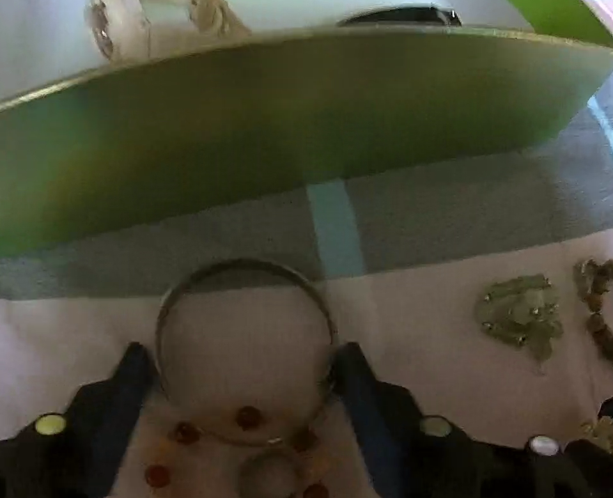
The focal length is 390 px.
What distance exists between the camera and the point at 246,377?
0.119 metres

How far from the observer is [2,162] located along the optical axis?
75mm

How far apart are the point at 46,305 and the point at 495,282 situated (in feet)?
0.553

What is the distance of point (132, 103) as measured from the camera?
0.254ft

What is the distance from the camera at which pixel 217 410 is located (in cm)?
11.3

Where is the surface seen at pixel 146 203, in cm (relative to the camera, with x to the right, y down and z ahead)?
(-5.1, -1.5, 11.9)

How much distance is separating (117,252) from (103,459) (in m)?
0.077

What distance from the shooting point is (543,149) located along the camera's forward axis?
17.5 cm

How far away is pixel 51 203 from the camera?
9.9 cm

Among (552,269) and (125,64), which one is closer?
(125,64)

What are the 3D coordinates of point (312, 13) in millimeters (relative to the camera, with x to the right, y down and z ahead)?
(8, -126, 185)

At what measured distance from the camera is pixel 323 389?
0.396 ft

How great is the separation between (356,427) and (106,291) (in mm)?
91

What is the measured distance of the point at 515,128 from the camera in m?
0.148

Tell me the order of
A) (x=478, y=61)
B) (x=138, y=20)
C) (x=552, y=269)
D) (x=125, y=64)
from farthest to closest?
1. (x=552, y=269)
2. (x=138, y=20)
3. (x=478, y=61)
4. (x=125, y=64)

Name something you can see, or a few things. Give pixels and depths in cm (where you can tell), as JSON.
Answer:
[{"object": "cream watch", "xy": [146, 13]}, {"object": "black band", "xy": [402, 15]}, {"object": "silver bangle", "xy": [245, 328]}, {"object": "green box", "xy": [241, 124], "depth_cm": 9.9}, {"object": "red bead bracelet", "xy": [242, 488]}]

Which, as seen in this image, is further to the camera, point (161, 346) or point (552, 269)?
point (552, 269)

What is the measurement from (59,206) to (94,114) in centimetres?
4.2
